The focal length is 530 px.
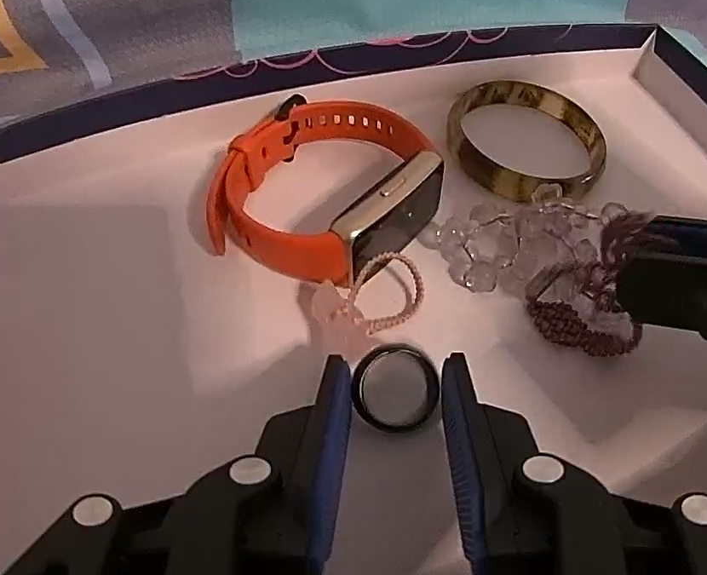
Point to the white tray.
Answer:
(91,354)

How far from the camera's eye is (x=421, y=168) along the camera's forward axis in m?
0.143

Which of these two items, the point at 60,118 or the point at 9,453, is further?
the point at 60,118

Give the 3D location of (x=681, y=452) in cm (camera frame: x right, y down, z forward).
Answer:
(9.1, 4.9, 12.2)

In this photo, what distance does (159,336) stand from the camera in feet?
0.457

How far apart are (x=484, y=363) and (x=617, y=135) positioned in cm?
12.5

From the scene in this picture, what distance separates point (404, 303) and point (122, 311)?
0.082 meters

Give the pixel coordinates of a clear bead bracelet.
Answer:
(508, 244)

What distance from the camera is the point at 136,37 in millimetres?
215

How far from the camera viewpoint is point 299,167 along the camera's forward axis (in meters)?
0.175

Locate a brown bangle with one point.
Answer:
(525, 154)

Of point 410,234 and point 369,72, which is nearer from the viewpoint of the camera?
point 410,234

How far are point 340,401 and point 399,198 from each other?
0.191 ft

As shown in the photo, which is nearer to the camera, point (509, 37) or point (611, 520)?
point (611, 520)

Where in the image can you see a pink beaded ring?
(381,295)

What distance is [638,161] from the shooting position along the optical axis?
18.4 centimetres

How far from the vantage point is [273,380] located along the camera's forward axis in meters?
0.134

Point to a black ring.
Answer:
(395, 393)

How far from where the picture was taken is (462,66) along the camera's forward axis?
0.187 metres

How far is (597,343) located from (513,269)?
3.4 centimetres

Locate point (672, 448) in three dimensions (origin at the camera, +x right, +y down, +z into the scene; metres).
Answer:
(0.088, 0.048, 0.123)

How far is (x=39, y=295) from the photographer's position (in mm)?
144

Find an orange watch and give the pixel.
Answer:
[321, 201]
